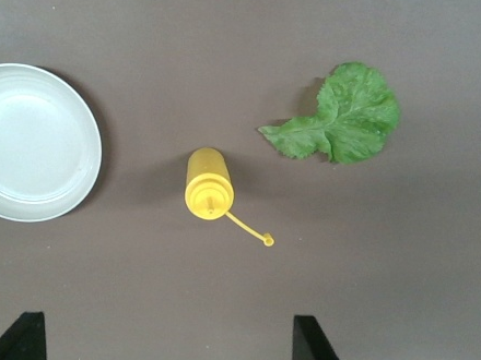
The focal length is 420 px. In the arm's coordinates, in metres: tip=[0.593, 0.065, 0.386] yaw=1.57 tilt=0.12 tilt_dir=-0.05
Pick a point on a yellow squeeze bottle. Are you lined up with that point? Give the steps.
Yellow squeeze bottle: pixel (209, 182)
Going straight down, the gripper lands at: (190, 147)
Offset right in the image ≈ 0.020 m
Offset up in the image ≈ -0.009 m
Image right, in the arm's axes = (cos(yaw), sin(yaw)) = (cos(1.57), sin(1.57)) = (0.001, 1.000)
Image up, in the arm's axes = (-sin(yaw), cos(yaw)) = (-1.000, 0.001)
Move = offset right * image right + offset up * image up = 0.020 * (0.001, 1.000) + (-0.009) * (-1.000, 0.001) = (0.009, 0.020) m
Goal = tip + move = (0.593, 0.065) + (0.009, 0.020) = (0.602, 0.085) m
Distance to move = sqrt(0.009^2 + 0.020^2) = 0.022 m
Lined up (within 0.02 m)? 0.022 >= 0.02, so no
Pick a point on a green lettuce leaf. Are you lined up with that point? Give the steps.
Green lettuce leaf: pixel (341, 116)
Going straight down, the gripper lands at: (190, 147)
Offset right in the image ≈ 0.186 m
Offset up in the image ≈ 0.038 m
Image right, in the arm's axes = (cos(yaw), sin(yaw)) = (cos(1.57), sin(1.57)) = (0.001, 1.000)
Image up, in the arm's axes = (-sin(yaw), cos(yaw)) = (-1.000, 0.001)
Move = offset right * image right + offset up * image up = 0.186 * (0.001, 1.000) + 0.038 * (-1.000, 0.001) = (-0.038, 0.186) m
Goal = tip + move = (0.593, 0.065) + (-0.038, 0.186) = (0.555, 0.251) m
Distance to move = sqrt((-0.038)^2 + 0.186^2) = 0.190 m
Lined up (within 0.02 m)? 0.190 >= 0.02, so no
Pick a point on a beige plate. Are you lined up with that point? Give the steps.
Beige plate: pixel (21, 142)
Going straight down, the gripper lands at: (190, 147)
Offset right in the image ≈ -0.214 m
Offset up in the image ≈ 0.010 m
Image right, in the arm's axes = (cos(yaw), sin(yaw)) = (cos(1.57), sin(1.57)) = (0.001, 1.000)
Image up, in the arm's axes = (-sin(yaw), cos(yaw)) = (-1.000, 0.001)
Move = offset right * image right + offset up * image up = -0.214 * (0.001, 1.000) + 0.010 * (-1.000, 0.001) = (-0.010, -0.214) m
Goal = tip + move = (0.593, 0.065) + (-0.010, -0.214) = (0.583, -0.149) m
Distance to move = sqrt((-0.010)^2 + (-0.214)^2) = 0.214 m
Lined up (within 0.02 m)? 0.214 >= 0.02, so no
